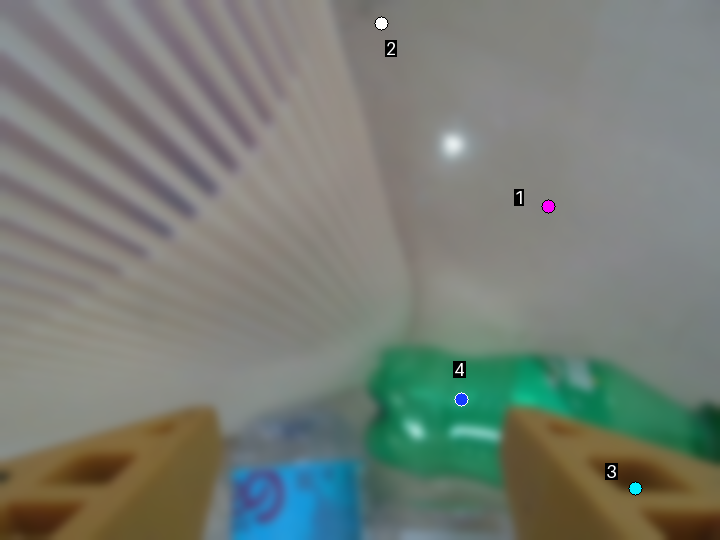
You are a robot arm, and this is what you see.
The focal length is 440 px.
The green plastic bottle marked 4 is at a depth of 19.5cm.
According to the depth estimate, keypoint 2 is 38.5cm from the camera.
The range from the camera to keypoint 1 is 27.5cm.
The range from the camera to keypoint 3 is 7.1cm.
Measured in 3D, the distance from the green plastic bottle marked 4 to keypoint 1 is 14.5cm.
